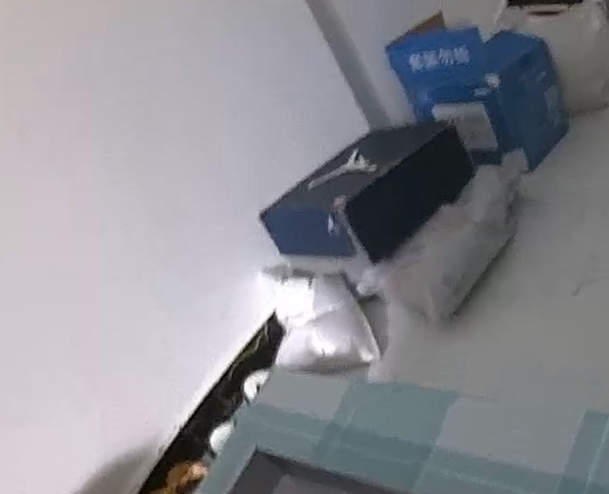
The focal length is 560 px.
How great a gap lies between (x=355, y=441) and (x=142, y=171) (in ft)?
2.668

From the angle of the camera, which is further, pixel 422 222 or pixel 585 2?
pixel 585 2

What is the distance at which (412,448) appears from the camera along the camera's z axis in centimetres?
27.0

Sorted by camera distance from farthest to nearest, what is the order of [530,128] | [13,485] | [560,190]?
[530,128] → [560,190] → [13,485]

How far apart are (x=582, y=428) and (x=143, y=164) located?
0.914 meters

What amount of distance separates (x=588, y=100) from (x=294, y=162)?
785 millimetres

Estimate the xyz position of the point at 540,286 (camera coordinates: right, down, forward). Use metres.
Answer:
(0.409, 0.061, 0.923)

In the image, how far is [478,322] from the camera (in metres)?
0.927

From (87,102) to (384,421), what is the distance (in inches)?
33.29

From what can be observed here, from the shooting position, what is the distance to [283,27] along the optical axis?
114.7 cm

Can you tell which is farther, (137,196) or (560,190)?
(560,190)

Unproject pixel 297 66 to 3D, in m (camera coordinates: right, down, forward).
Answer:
(-0.036, -0.390, 1.181)

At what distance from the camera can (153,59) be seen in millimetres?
987

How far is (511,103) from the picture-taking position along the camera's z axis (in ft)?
3.874

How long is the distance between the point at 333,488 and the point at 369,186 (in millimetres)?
768

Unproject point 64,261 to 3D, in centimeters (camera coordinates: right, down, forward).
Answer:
(-41.8, -0.1, 91.8)

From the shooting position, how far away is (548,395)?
73.6 centimetres

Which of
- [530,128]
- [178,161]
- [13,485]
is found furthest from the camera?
[530,128]

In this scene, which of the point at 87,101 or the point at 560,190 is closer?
the point at 87,101

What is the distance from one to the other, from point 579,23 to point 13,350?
54.53 inches

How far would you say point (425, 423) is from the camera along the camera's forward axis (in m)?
0.277

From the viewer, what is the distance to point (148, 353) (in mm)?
1010

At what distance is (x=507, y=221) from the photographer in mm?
1055
